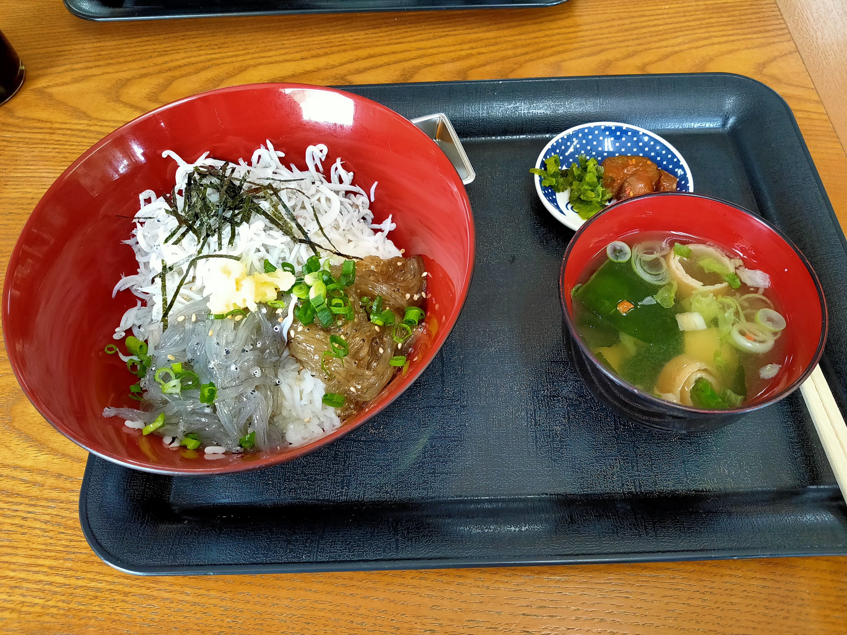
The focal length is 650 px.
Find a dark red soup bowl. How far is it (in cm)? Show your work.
Position in the image: (729, 238)
Endpoints: (559, 279), (826, 317)
Size in the image = √((826 - 559)² + (317 - 279)²) = 270 px
True size ≈ 11.8 cm
Distance = focal length · true size / size in the image = 650 · 11.8 / 270 = 28.4 cm
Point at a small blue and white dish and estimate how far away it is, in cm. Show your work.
Position in the image: (604, 148)
Endpoints: (533, 175), (675, 148)
Size in the image = √((675 - 533)² + (175 - 148)²) = 145 px
True size ≈ 8.1 cm
Distance = focal length · true size / size in the image = 650 · 8.1 / 145 = 36.3 cm
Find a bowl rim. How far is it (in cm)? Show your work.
Position in the image: (671, 403)
Endpoints: (559, 294), (826, 337)
Size in the image = √((826 - 559)² + (337 - 294)²) = 270 px
True size ≈ 10.4 cm
Distance = focal length · true size / size in the image = 650 · 10.4 / 270 = 25.0 cm
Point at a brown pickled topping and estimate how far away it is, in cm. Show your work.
Position in the image: (364, 332)
Endpoints: (327, 391), (413, 256)
Size in the image = √((413 - 327)² + (391 - 256)²) = 160 px
True size ≈ 7.0 cm
Distance = focal length · true size / size in the image = 650 · 7.0 / 160 = 28.4 cm
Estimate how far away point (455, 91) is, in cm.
38.2
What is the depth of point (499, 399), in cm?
30.3
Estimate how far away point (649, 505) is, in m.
0.280
